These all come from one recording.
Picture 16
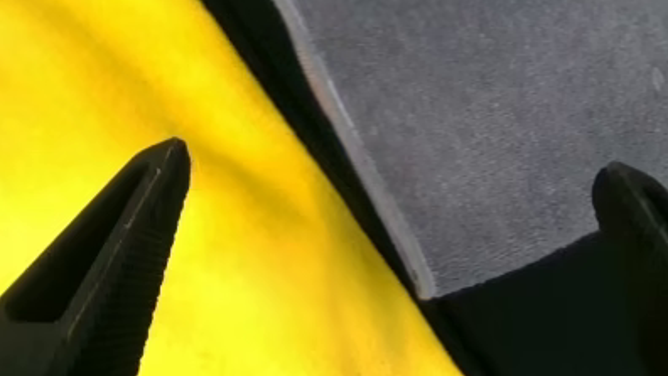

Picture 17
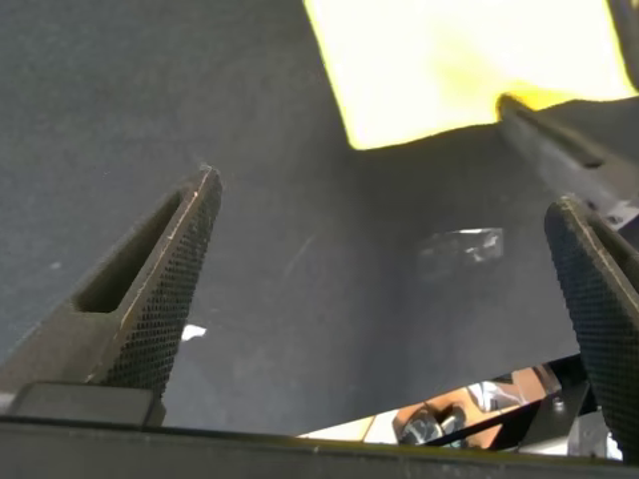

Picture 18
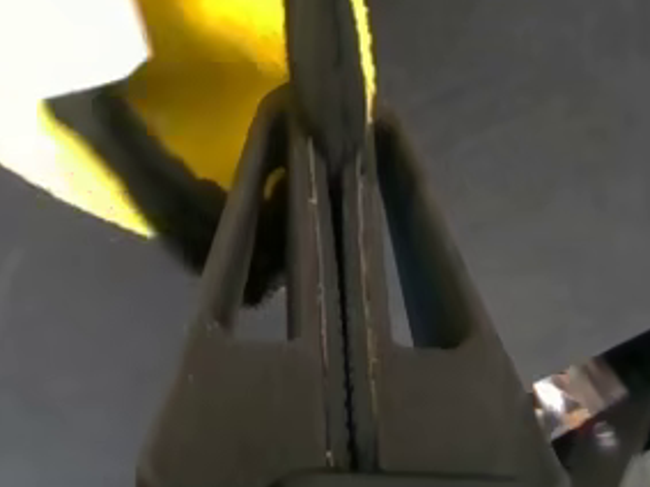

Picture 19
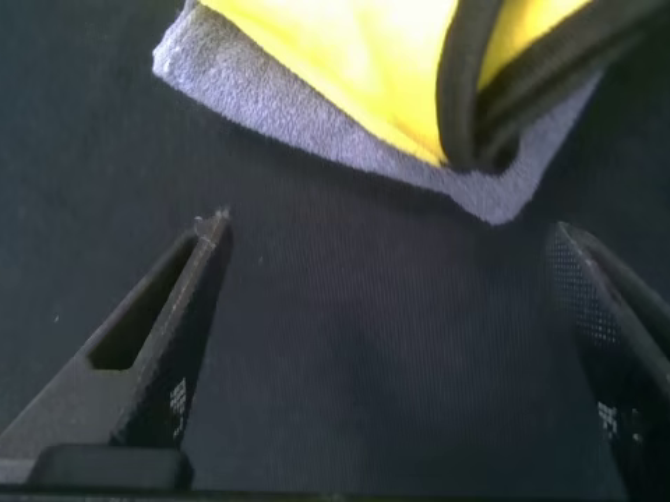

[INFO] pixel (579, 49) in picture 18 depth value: 25 cm
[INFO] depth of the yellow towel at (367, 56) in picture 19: 12 cm
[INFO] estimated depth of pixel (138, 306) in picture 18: 27 cm
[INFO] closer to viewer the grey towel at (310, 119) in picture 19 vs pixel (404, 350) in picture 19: the grey towel at (310, 119) in picture 19
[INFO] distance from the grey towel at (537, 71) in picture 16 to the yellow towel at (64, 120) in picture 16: 18 cm
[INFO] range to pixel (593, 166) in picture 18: 28 cm
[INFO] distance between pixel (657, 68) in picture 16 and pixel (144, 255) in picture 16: 19 cm
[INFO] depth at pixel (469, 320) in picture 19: 21 cm
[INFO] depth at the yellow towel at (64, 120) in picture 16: 22 cm
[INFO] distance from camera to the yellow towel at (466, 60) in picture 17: 22 cm
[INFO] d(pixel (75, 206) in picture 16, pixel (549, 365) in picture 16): 20 cm
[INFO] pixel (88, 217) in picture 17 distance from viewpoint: 25 cm
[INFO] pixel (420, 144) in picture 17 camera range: 25 cm
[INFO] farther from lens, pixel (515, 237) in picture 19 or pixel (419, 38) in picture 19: pixel (515, 237) in picture 19
